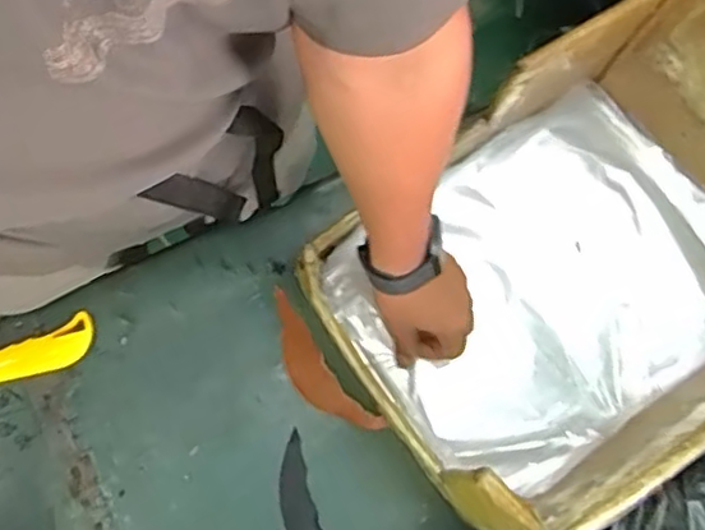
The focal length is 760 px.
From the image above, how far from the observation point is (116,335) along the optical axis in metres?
0.731

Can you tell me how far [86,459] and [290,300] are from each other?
0.241 meters

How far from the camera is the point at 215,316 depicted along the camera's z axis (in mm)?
750

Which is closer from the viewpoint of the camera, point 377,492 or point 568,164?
point 377,492

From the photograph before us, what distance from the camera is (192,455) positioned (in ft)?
2.358

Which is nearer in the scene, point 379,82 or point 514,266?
point 379,82

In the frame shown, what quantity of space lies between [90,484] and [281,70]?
16.31 inches

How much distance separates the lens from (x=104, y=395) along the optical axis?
71.8cm

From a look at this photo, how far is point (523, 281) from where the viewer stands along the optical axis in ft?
2.522

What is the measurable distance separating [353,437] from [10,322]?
0.345 meters

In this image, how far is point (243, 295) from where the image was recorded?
2.491 ft

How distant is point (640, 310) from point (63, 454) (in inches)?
22.16

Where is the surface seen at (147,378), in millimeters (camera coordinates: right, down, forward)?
(-198, 108, 727)

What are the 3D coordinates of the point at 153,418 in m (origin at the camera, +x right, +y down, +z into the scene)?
(-0.189, 0.143, 0.721)

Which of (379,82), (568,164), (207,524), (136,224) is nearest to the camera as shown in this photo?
(379,82)

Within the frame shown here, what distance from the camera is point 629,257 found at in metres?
0.783

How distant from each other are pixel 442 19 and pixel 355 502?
1.606 feet

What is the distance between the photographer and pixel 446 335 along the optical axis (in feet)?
2.263

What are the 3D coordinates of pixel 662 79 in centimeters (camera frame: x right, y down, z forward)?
(30.0, -18.2, 75.6)

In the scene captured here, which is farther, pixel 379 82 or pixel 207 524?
pixel 207 524

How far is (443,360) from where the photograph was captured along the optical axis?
74.4 centimetres

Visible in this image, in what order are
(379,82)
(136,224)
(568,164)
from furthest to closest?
1. (568,164)
2. (136,224)
3. (379,82)

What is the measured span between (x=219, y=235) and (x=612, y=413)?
1.341 feet
